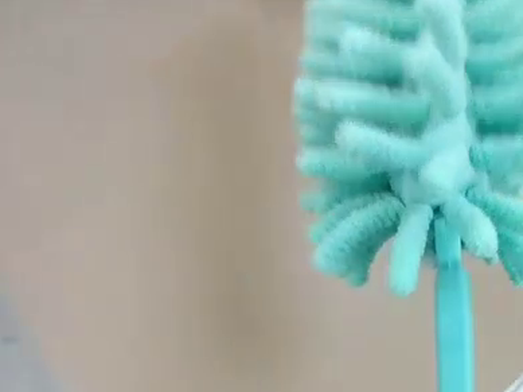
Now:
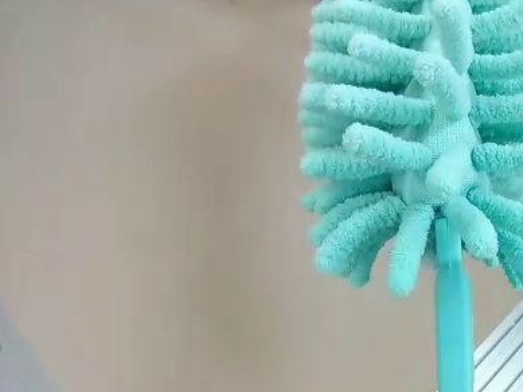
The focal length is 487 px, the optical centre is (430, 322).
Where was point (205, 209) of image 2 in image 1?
[239, 217]
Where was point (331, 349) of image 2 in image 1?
[365, 371]
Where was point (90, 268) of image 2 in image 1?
[116, 272]
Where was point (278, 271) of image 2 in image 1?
[314, 286]
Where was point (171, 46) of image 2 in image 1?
[211, 47]
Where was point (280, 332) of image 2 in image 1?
[313, 350]
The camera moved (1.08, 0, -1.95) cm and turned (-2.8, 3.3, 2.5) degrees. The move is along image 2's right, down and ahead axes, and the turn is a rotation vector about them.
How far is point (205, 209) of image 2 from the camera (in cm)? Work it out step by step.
In image 1: (239, 217)
Lens distortion: too large to triangulate
Estimated depth ≈ 36.8 cm
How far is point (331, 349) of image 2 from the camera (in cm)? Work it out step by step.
In image 1: (365, 371)
Lens distortion: small
Corrected for the turn = (365, 371) rotated by (2.8, -3.3, -2.5) degrees = (338, 351)
Parallax in x = 338 − 331 = 7 px, too small to triangulate
Estimated depth ≈ 41.7 cm
